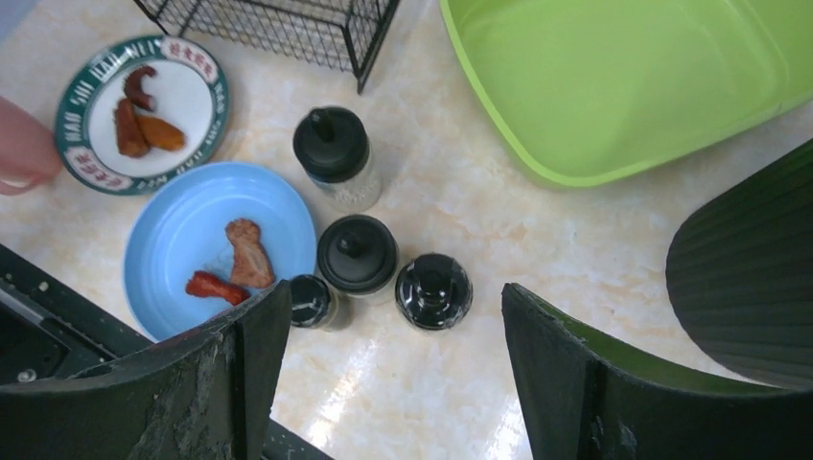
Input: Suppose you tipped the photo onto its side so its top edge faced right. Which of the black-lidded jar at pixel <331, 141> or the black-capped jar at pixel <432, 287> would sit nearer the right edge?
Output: the black-lidded jar
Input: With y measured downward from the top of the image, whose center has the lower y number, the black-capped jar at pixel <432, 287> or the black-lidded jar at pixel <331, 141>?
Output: the black-lidded jar
